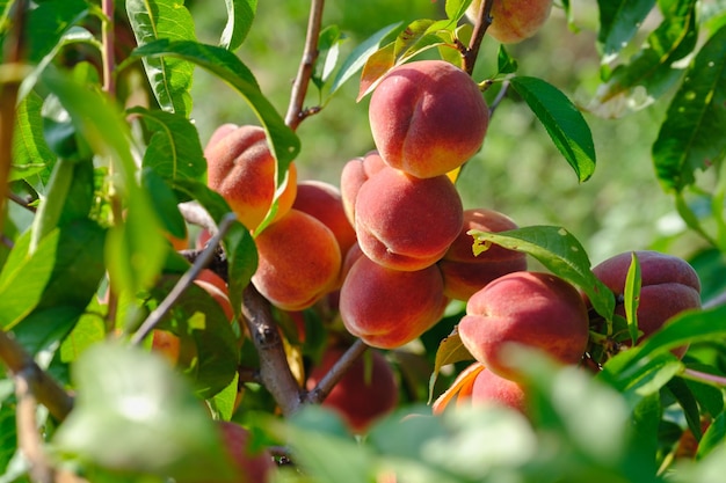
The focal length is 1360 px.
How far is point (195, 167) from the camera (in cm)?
76.3
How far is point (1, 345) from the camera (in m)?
0.586
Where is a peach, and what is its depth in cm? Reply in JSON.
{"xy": [524, 320], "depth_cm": 73.5}
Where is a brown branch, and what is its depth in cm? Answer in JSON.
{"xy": [270, 352], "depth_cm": 86.8}
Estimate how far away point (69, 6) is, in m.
0.693
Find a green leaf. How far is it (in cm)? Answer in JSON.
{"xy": [240, 85], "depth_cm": 70.7}
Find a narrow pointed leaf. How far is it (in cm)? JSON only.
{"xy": [560, 123], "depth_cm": 82.2}
